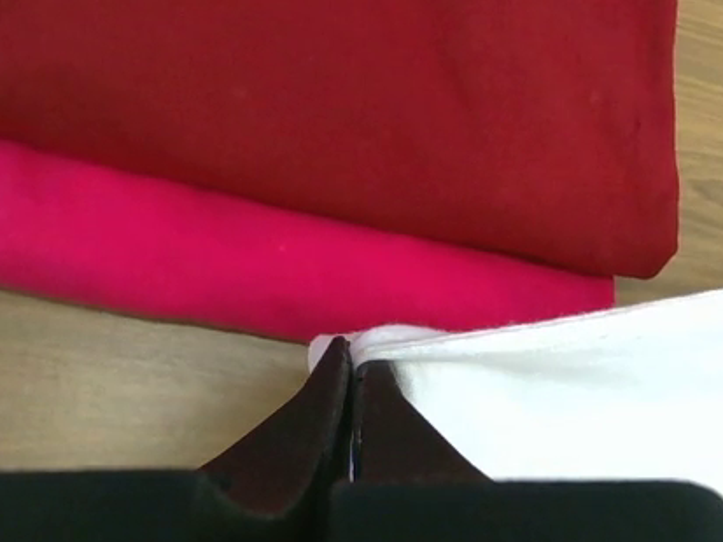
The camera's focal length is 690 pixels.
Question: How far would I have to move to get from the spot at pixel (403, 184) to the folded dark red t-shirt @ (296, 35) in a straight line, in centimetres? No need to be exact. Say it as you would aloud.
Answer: Six centimetres.

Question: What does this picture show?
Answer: A dark gripper is at the edge of a piece of white fabric, with dark red and bright pink fabric lying nearby on a wooden surface.

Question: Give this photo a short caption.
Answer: Gripper with colorful fabrics on wood

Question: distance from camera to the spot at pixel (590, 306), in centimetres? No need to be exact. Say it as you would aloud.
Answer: Twenty-seven centimetres.

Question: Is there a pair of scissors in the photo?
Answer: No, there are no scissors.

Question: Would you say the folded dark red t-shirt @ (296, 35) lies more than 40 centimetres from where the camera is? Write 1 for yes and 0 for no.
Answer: 0

